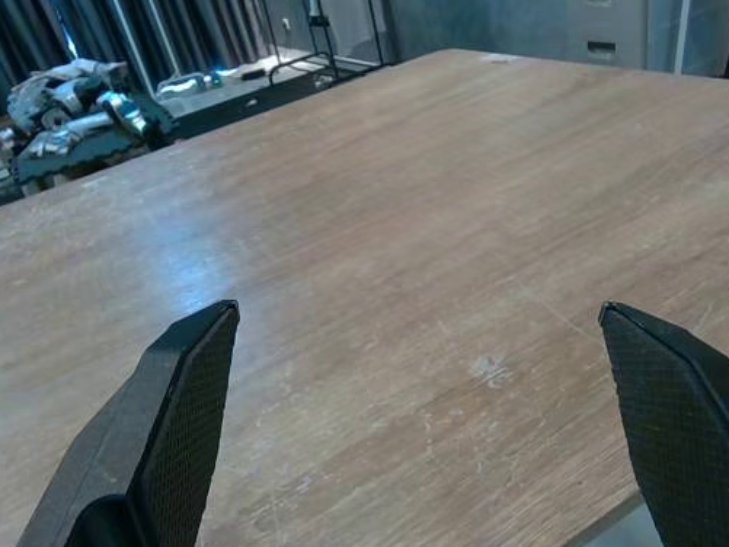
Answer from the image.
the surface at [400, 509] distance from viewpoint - 21.7 centimeters.
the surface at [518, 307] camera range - 30.3 centimeters.
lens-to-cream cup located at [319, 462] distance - Not in this picture.
